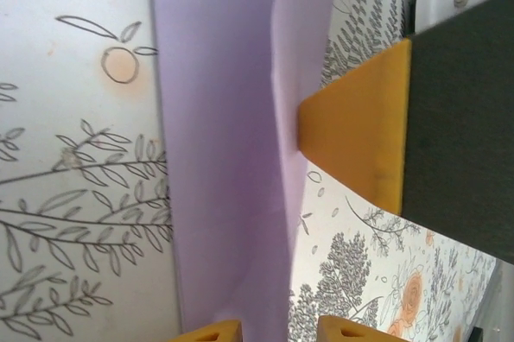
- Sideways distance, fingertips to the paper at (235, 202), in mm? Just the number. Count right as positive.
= -14
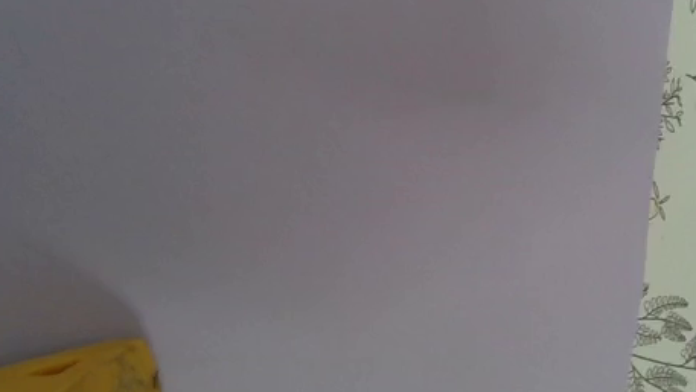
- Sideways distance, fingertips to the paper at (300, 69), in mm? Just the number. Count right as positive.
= -21
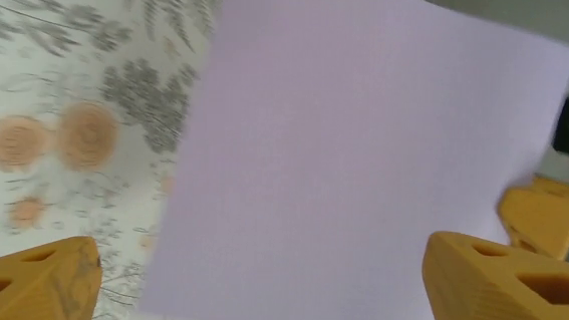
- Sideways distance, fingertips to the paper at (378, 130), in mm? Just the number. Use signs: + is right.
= 58
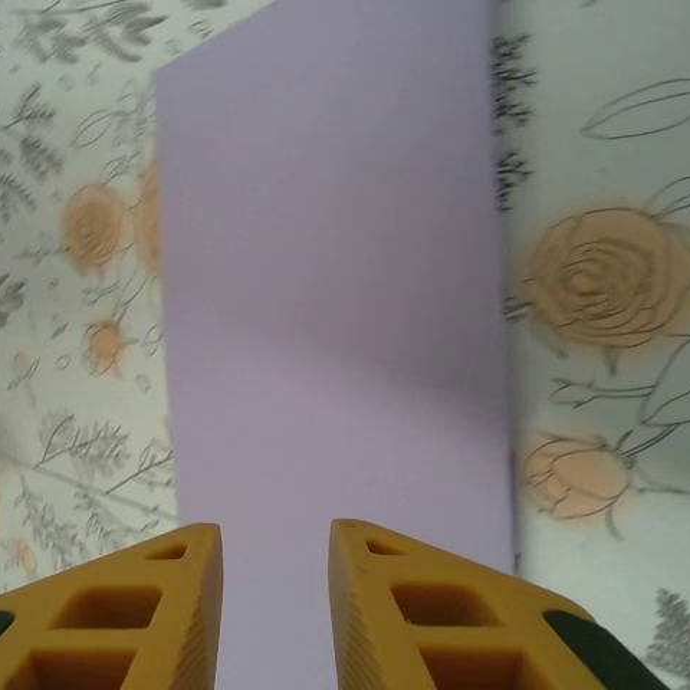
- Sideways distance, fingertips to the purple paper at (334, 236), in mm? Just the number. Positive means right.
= 14
